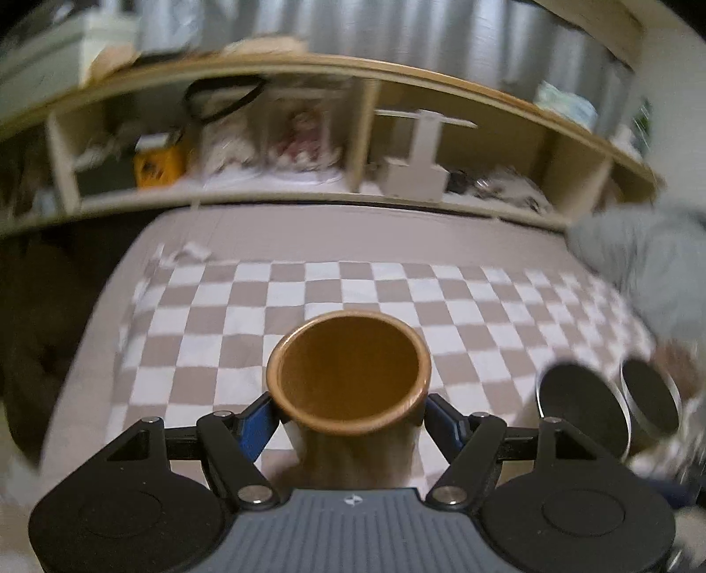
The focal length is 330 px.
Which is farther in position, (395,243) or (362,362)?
(395,243)

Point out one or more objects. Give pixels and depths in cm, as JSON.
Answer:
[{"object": "brown cork-coloured cup", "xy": [349, 379], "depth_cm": 16.6}]

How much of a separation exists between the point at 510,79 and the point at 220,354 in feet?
3.580

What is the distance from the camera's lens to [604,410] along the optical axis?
0.575 feet

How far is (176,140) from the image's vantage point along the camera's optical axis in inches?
23.31

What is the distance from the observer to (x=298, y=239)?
51.7cm

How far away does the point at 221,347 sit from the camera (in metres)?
0.284

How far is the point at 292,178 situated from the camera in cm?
66.2

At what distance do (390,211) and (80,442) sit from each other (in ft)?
2.133

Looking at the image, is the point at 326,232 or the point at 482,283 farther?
the point at 326,232

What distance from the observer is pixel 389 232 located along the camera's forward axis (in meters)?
0.577

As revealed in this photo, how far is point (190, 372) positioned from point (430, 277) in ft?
0.970

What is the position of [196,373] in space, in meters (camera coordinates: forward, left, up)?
(0.259, 0.133, -0.045)

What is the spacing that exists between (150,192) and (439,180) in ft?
2.092

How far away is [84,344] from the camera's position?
0.332 m

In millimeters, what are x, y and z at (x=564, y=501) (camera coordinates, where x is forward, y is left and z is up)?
(50, -44, -38)

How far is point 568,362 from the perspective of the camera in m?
0.182

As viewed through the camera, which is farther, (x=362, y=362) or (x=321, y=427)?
(x=362, y=362)
